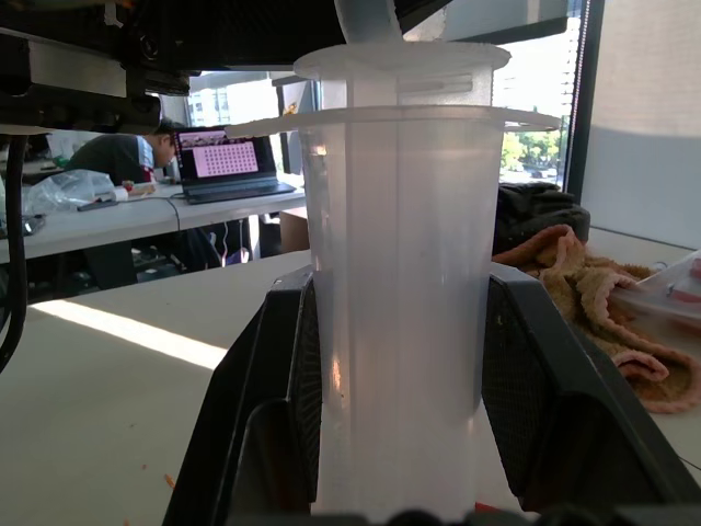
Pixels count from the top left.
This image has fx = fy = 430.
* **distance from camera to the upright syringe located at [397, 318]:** 0.080 metres
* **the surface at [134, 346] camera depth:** 0.401 metres
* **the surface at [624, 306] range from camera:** 0.359 metres
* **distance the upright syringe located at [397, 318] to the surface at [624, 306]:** 0.360 metres
